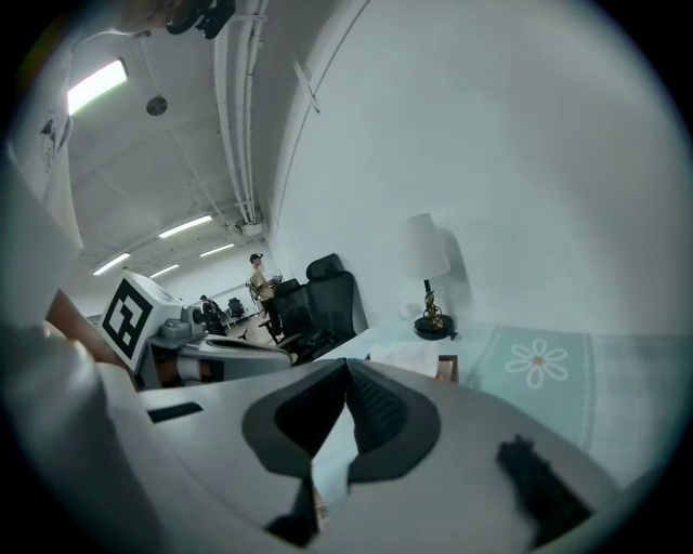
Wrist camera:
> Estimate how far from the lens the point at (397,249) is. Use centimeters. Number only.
69.0
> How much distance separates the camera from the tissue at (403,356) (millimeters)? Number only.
287
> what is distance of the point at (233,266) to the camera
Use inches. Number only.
173.9
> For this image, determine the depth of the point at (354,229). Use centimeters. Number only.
91.6
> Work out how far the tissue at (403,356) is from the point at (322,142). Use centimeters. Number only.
119.9
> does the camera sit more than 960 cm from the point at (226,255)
no
